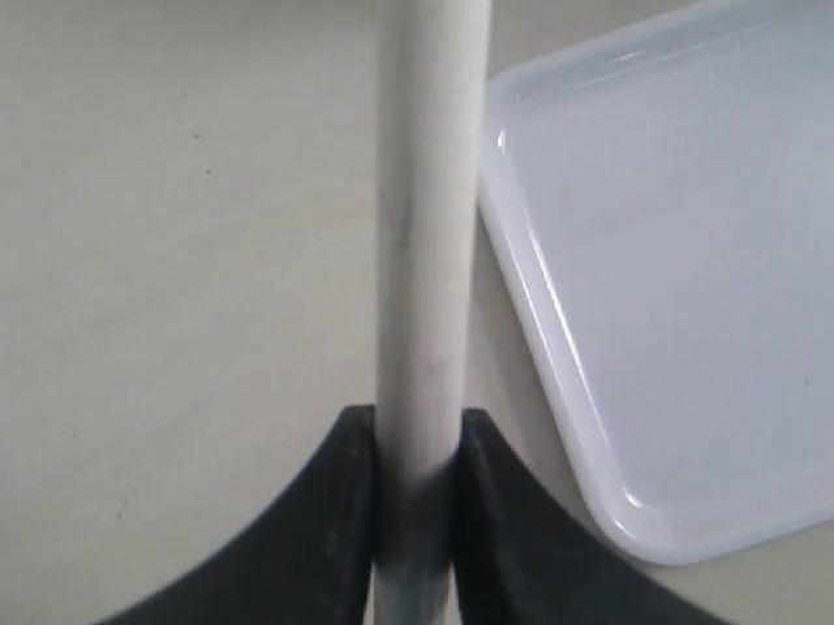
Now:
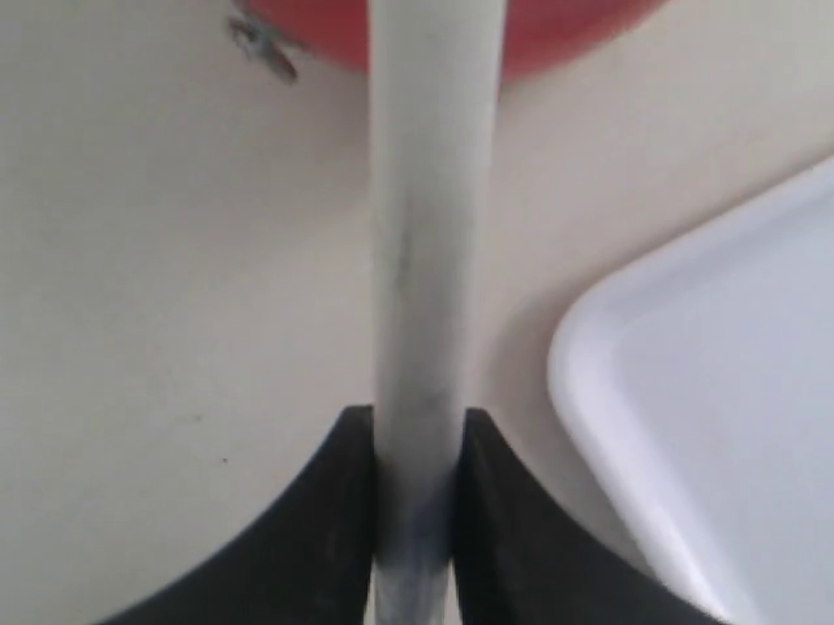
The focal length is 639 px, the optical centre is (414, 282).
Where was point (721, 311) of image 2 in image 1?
[582, 113]
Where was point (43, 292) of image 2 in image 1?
[97, 22]
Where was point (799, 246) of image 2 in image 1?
[638, 79]
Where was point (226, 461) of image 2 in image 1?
[202, 168]
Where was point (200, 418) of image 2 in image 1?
[190, 133]
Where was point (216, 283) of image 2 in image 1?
[232, 38]
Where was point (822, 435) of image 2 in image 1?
[637, 206]
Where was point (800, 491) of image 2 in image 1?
[617, 244]
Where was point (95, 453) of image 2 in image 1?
[98, 146]
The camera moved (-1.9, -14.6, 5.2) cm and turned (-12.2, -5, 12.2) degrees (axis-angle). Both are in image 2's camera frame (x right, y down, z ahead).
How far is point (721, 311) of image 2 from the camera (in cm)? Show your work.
In image 1: (582, 113)
Lens distortion: small
Without the rotation = (582, 113) rotated by (12.2, 5, -12.2) degrees = (601, -93)
Parallax in y = -93 - 311 = -404 px
Pixels from centre = -93 - 282 = -375 px
Depth = (focal length * move down - pixels from centre * move ahead) / parallax = (639 * (-14.6) - (-375) * 5.2) / (-404) = (-9329.4 - (-1950)) / (-404) = -7379.4 / (-404) = 18.3 cm
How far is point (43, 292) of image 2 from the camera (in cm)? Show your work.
In image 1: (97, 22)
Lens distortion: small
Without the rotation = (97, 22) rotated by (12.2, 5, -12.2) degrees = (70, -61)
Parallax in y = -61 - 292 = -353 px
Pixels from centre = -61 - 282 = -343 px
Depth = (focal length * move down - pixels from centre * move ahead) / parallax = (639 * (-14.6) - (-343) * 5.2) / (-353) = (-9329.4 - (-1783.6)) / (-353) = -7545.8 / (-353) = 21.4 cm
